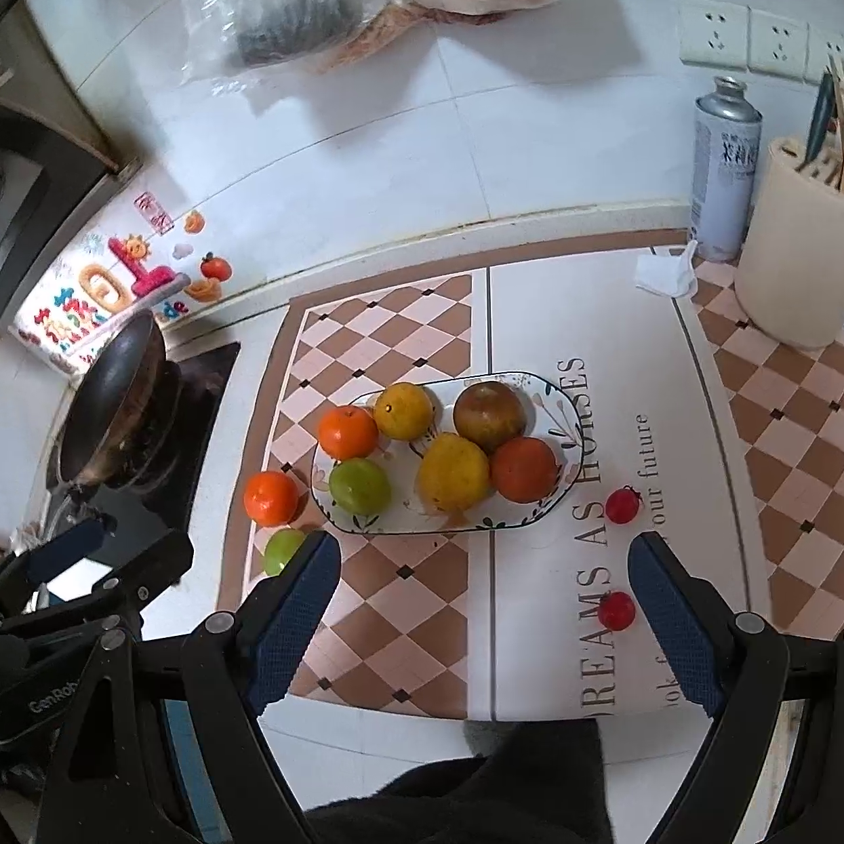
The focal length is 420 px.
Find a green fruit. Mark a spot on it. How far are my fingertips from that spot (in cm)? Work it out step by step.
Where the fingertips would meet: at (485, 538), depth ≈ 12.9 cm
Green fruit: at (358, 484), depth ≈ 36.6 cm
Forward = object depth - fingertip depth = 36.6 - 12.9 = 23.7 cm
Right of the fingertips ≈ -11.3 cm
Down from the fingertips ≈ 1.9 cm
Total distance = √(forward² + right² + down²) = √(23.7² + (-11.3)² + 1.9²) = 26.3 cm
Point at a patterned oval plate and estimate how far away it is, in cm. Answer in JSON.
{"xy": [551, 413], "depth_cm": 39.8}
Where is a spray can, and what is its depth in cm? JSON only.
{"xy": [728, 123], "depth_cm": 29.3}
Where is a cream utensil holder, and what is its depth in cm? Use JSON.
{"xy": [811, 251], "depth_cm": 27.7}
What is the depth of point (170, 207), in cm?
42.7
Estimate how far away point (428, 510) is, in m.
0.385
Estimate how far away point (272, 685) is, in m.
0.068
